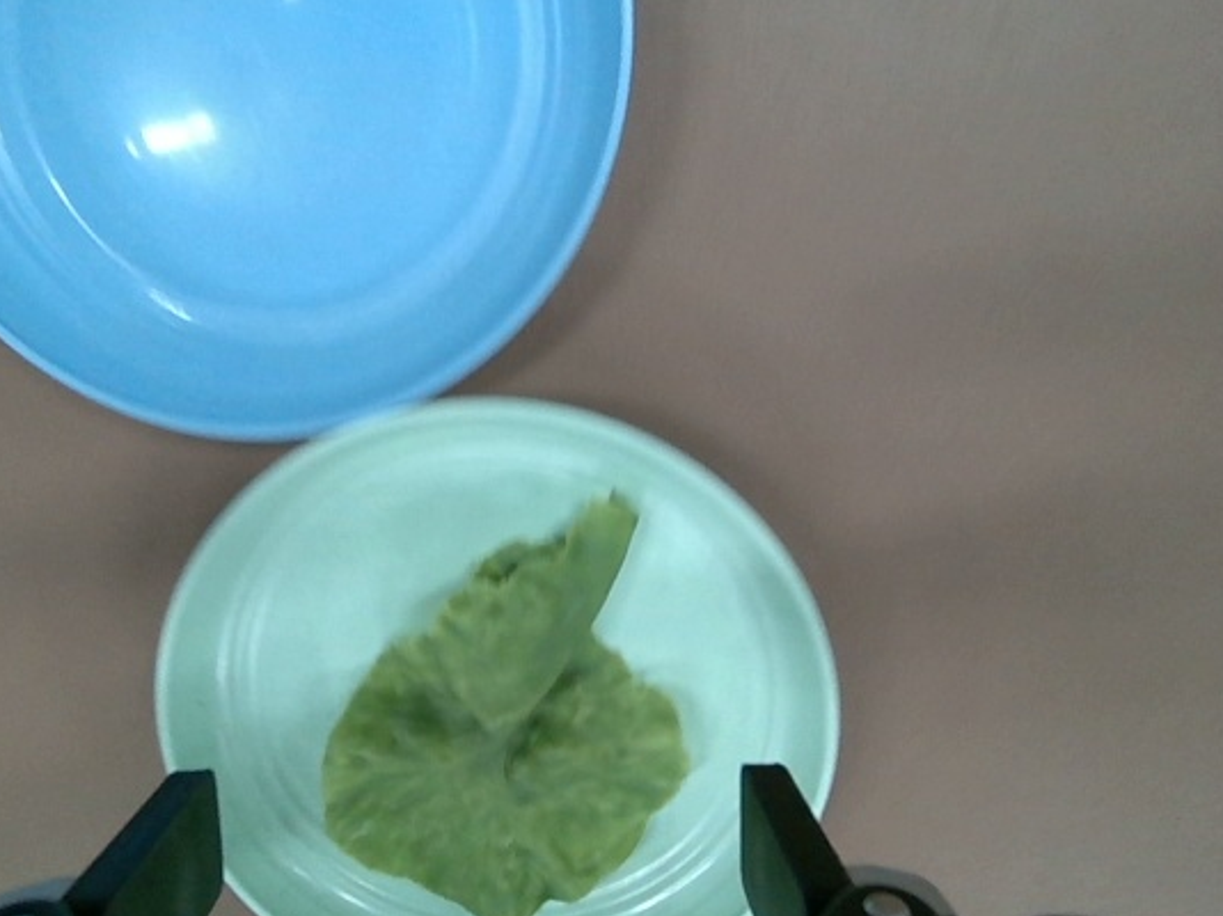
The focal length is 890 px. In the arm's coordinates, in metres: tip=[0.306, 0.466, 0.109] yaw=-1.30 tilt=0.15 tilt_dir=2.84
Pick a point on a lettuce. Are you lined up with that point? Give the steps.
Lettuce: at (502, 763)
Going straight down, the gripper lands at: (529, 574)
Error right in the picture: about -0.009 m
Error up in the picture: about -0.059 m
Picture right, in the arm's axes = (cos(yaw), sin(yaw)) = (cos(-1.30), sin(-1.30)) = (0.267, -0.964)
Picture up, in the arm's axes = (-sin(yaw), cos(yaw)) = (0.964, 0.267)
Move = error right * picture right + error up * picture up = -0.009 * (0.267, -0.964) + (-0.059) * (0.964, 0.267) = (-0.059, -0.007) m
Target = tip + move = (0.306, 0.466) + (-0.059, -0.007) = (0.247, 0.459) m
Length of the move = sqrt((-0.059)^2 + (-0.007)^2) = 0.059 m
Lined up (within 0.02 m)? 0.059 >= 0.02, so no
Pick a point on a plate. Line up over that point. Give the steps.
Plate: at (264, 617)
Going straight down, the gripper lands at: (529, 574)
Error right in the picture: about -0.083 m
Error up in the picture: about -0.015 m
Picture right, in the arm's axes = (cos(yaw), sin(yaw)) = (cos(-1.30), sin(-1.30)) = (0.267, -0.964)
Picture up, in the arm's axes = (-sin(yaw), cos(yaw)) = (0.964, 0.267)
Move = error right * picture right + error up * picture up = -0.083 * (0.267, -0.964) + (-0.015) * (0.964, 0.267) = (-0.037, 0.076) m
Target = tip + move = (0.306, 0.466) + (-0.037, 0.076) = (0.269, 0.542) m
Length of the move = sqrt((-0.037)^2 + 0.076^2) = 0.085 m
Lined up to begin with (within 0.02 m)? 0.085 >= 0.02, so no
